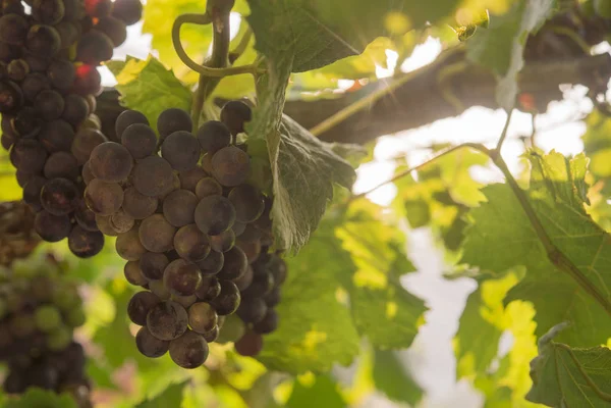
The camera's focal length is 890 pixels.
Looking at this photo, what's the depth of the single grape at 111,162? about 364 mm
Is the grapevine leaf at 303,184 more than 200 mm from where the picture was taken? yep
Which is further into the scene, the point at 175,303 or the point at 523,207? the point at 523,207
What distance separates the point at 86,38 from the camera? about 439 mm
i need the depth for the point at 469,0 about 314 mm
